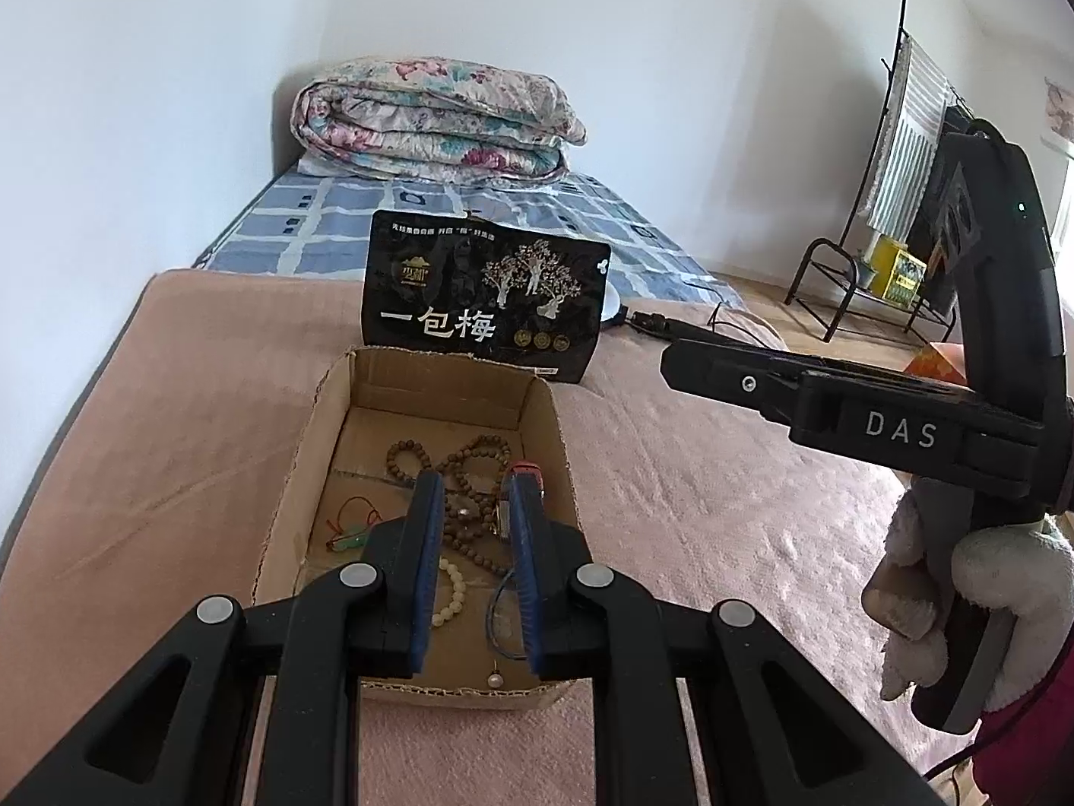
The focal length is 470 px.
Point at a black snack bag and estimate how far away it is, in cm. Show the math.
Pixel: (448, 283)
Edge pixels: (366, 271), (600, 315)
Size in the image = √((600 - 366)² + (315 - 271)²) = 238 px
Physical size ≈ 23.3 cm
Depth = focal length · physical size / size in the image = 470 · 23.3 / 238 = 46.0 cm
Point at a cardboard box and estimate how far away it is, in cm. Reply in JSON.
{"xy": [381, 396], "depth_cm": 39.8}
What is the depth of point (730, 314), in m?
0.731
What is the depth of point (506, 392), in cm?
39.8
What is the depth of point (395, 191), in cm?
100.8
